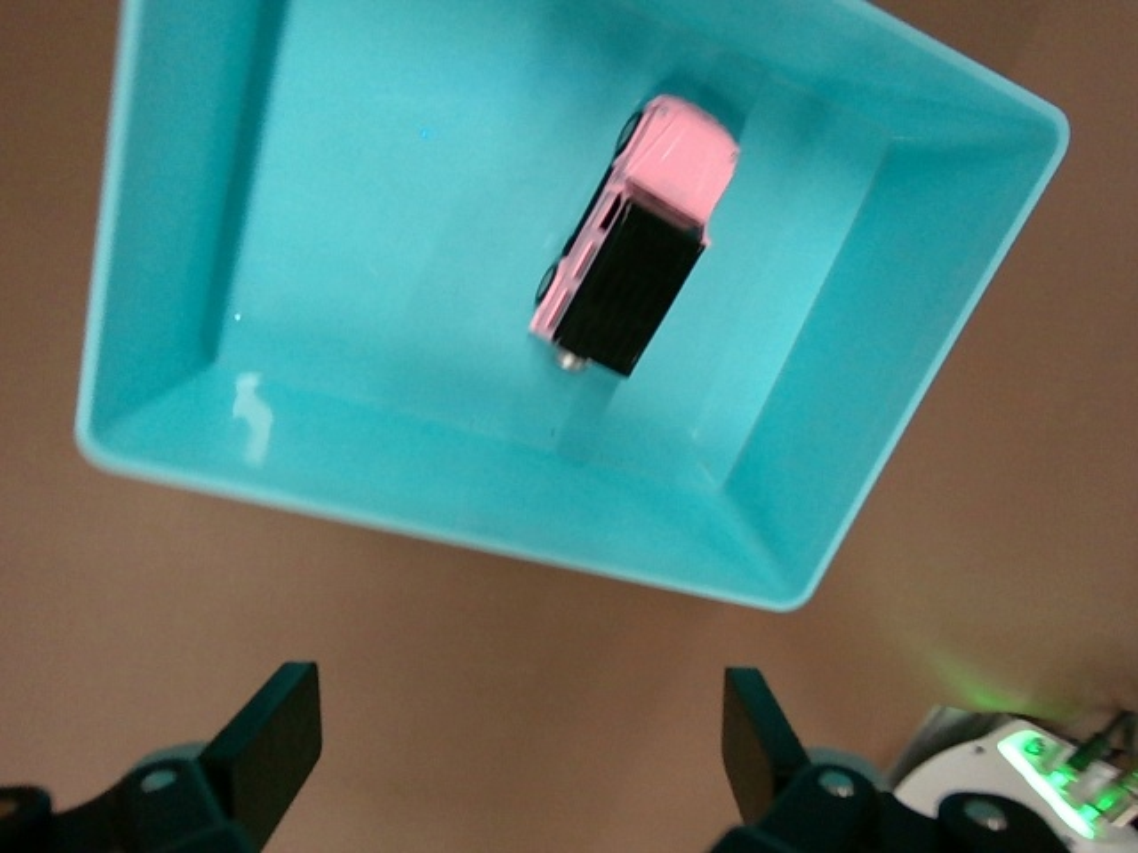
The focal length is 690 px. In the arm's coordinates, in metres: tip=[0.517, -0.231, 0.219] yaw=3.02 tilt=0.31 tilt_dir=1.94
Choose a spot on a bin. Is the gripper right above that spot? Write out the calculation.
Bin: pixel (196, 455)
Where the gripper would land: (485, 383)
Gap right in the image ~ -0.118 m
Gap up in the image ~ 0.006 m, after correcting for the viewing angle (in raw pixels, the point is below the landing spot)
Image right, in the arm's axes = (cos(yaw), sin(yaw)) = (cos(3.02), sin(3.02)) = (-0.993, 0.121)
Image up, in the arm's axes = (-sin(yaw), cos(yaw)) = (-0.121, -0.993)
Move = gap right * image right + gap up * image up = -0.118 * (-0.993, 0.121) + 0.006 * (-0.121, -0.993) = (0.116, -0.020) m
Goal = tip + move = (0.517, -0.231) + (0.116, -0.020) = (0.633, -0.251) m
Distance to move = sqrt(0.116**2 + (-0.020)**2) = 0.118 m
Lined up (within 0.02 m)? 0.118 >= 0.02, so no
